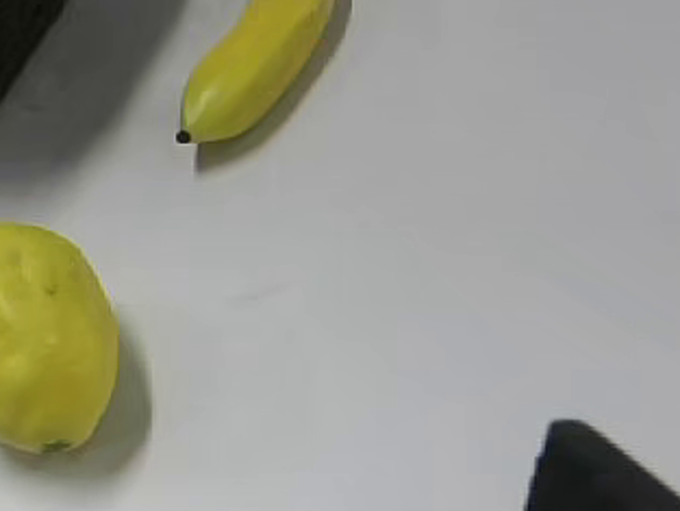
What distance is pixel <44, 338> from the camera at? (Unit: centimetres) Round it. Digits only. 33
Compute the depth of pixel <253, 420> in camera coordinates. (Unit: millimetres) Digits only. 375
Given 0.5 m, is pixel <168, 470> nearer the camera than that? yes
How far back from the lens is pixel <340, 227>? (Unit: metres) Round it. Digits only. 0.43
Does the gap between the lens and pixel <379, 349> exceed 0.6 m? no
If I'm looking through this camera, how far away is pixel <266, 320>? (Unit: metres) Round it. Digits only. 0.40
